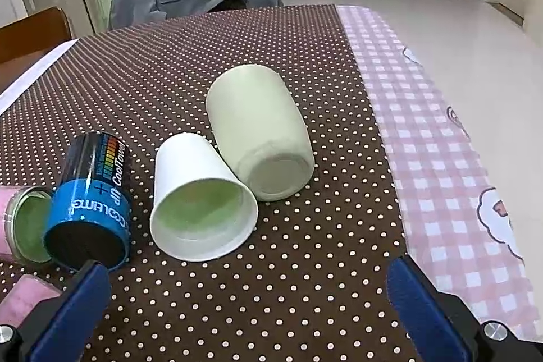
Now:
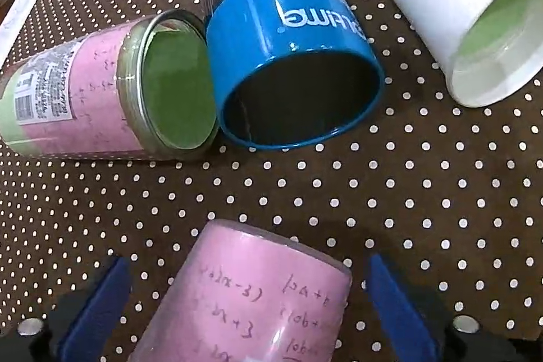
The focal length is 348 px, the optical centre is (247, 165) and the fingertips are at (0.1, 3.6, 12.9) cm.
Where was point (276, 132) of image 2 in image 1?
[78, 262]
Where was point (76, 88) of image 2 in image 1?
out of view
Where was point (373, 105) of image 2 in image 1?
[126, 256]
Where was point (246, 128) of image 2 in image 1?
[64, 257]
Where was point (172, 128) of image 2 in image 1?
[28, 248]
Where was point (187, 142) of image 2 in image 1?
[36, 258]
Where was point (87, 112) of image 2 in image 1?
out of view
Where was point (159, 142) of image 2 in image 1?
[21, 255]
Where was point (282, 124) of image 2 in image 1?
[80, 258]
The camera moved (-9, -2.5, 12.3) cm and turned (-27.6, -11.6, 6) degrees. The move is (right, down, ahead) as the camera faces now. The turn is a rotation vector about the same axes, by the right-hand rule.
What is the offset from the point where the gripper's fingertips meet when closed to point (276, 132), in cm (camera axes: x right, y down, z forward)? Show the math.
In image 1: (78, 262)
Lens distortion: too large to triangulate
Depth by eye ≈ 14.8 cm
Right of the camera = (x − centre x) × depth / focal length = (276 − 247) × 14.8 / 348 = 1.2 cm
Down from the camera = (y − centre y) × depth / focal length = (132 − 165) × 14.8 / 348 = -1.4 cm
Offset = (right, down, depth) − fingertips = (1.2, -1.4, 14.8) − (0.1, 3.6, 12.9) = (1.1, -5.0, 1.9) cm
Would the fingertips close on that exact spot? no
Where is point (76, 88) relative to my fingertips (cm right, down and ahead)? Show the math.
In image 1: out of view, so can't triangulate
Depth by eye ≈ 13.5 cm
Right of the camera ≈ -7.4 cm
Down from the camera ≈ -3.3 cm
Offset = (right, down, depth) − fingertips = (-7.4, -3.3, 13.5) − (0.1, 3.6, 12.9) = (-7.5, -6.9, 0.6) cm
Would the fingertips close on that exact spot? no
